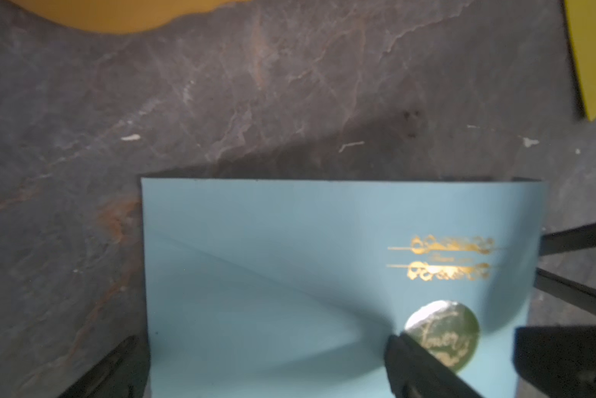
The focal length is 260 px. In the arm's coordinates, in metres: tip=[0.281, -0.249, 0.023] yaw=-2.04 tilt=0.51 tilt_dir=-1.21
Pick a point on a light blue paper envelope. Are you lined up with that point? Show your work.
Light blue paper envelope: pixel (282, 291)
Where the gripper would land: (258, 330)
Gap right in the picture ≈ 0.010 m
Gap up in the picture ≈ 0.014 m
Picture right, in the arm's axes = (cos(yaw), sin(yaw)) = (cos(-2.04), sin(-2.04)) = (-0.452, -0.892)
Picture up, in the arm's axes = (-sin(yaw), cos(yaw)) = (0.892, -0.452)
Move = gap right · picture right + gap up · picture up = 0.010 · (-0.452, -0.892) + 0.014 · (0.892, -0.452) = (0.008, -0.015) m
Goal = tip + move = (0.281, -0.249) + (0.008, -0.015) = (0.289, -0.264) m
Distance to move = √(0.008² + (-0.015)²) = 0.017 m
Lined up (within 0.02 m)? 0.017 < 0.02, so yes
